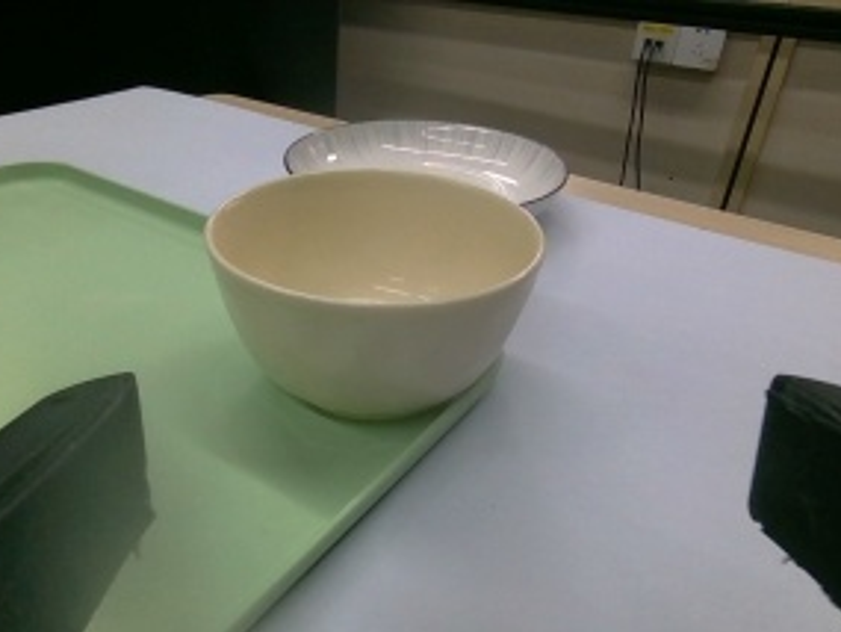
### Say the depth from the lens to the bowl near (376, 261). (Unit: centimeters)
about 29 cm

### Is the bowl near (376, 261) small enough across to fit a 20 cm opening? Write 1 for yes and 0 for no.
1

